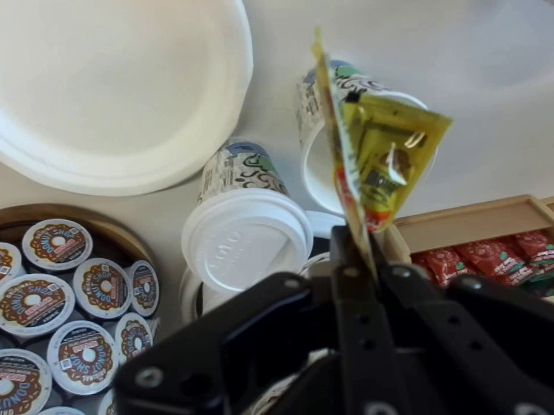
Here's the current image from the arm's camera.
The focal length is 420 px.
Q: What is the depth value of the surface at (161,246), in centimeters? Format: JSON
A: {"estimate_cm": 42.2}
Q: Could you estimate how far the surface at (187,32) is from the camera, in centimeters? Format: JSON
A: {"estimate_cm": 30.9}
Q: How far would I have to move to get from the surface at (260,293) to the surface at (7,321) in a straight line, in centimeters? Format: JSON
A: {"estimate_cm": 24.0}
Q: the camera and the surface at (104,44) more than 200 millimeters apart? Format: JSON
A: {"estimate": true}
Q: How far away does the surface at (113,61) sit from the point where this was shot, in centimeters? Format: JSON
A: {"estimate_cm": 31.4}
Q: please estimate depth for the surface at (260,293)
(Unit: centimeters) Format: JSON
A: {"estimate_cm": 11.5}
